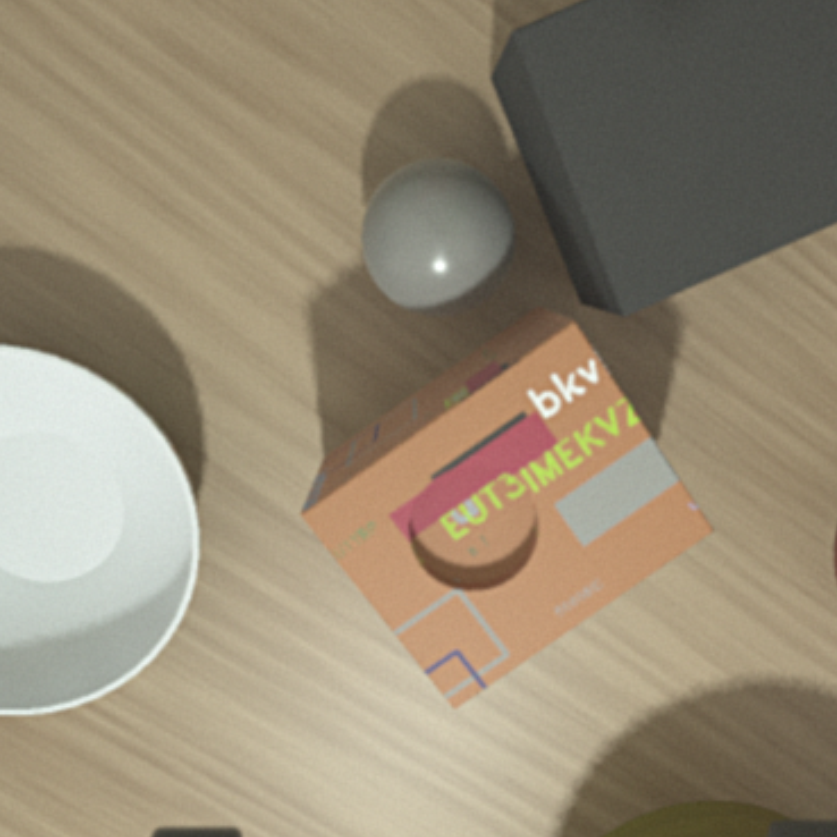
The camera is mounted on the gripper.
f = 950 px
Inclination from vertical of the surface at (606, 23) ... 90°
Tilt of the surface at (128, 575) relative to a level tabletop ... 34°
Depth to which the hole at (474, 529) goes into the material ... 0.7cm
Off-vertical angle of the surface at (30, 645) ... 49°
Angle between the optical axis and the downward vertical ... 10°
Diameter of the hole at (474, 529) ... 3.2cm
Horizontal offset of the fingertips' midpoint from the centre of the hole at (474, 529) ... 0.5cm
